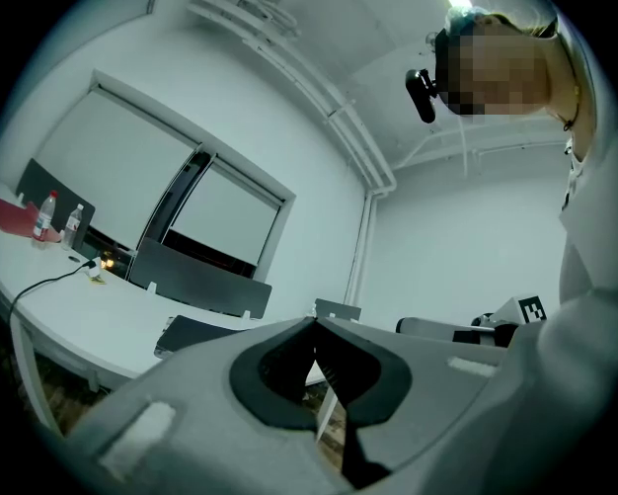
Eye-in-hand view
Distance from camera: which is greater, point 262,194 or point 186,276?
point 262,194
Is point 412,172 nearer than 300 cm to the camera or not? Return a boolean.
true
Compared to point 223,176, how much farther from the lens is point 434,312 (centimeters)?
~23.7 cm
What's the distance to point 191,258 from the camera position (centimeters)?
~65.0 cm
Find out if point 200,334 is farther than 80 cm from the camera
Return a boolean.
false
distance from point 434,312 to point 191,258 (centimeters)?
~211.0 cm
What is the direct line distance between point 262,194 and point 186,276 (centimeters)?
~85.9 cm
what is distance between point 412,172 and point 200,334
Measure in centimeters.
~311.8 cm
